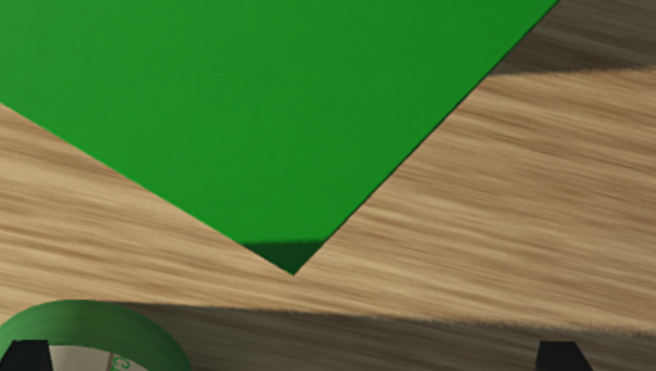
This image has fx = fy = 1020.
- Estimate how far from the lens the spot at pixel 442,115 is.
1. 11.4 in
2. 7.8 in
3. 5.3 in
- 3
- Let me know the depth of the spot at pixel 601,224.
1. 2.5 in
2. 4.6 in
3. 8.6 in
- 3
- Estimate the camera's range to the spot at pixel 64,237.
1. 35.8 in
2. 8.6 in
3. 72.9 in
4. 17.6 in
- 2
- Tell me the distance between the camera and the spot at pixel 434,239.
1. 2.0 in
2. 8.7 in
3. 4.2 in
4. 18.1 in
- 2
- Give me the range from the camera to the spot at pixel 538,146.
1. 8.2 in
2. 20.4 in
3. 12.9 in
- 1
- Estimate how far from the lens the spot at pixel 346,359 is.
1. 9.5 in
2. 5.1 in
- 1
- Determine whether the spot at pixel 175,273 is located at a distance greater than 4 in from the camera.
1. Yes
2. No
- 1
